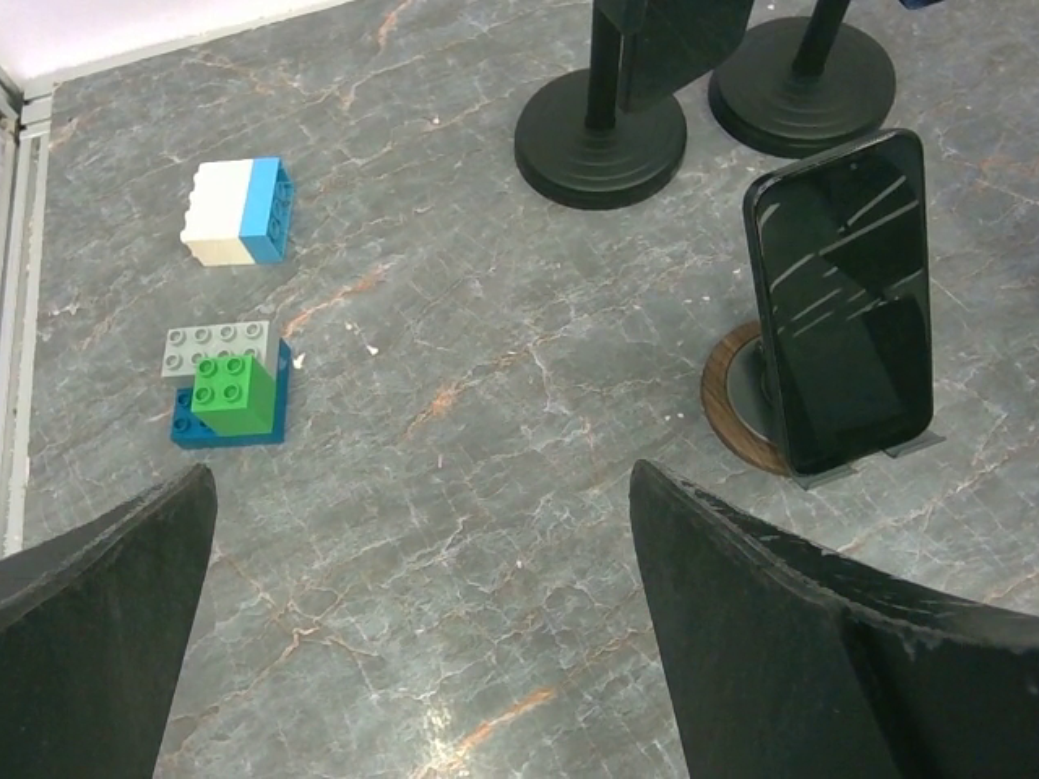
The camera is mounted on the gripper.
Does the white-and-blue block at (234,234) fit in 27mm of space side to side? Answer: No
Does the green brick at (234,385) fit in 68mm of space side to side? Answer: Yes
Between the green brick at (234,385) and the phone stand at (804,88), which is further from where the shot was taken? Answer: The phone stand is deeper.
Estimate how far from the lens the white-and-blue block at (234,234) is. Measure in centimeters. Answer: Estimated at 45cm.
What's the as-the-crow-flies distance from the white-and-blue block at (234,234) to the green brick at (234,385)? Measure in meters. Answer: 0.13m
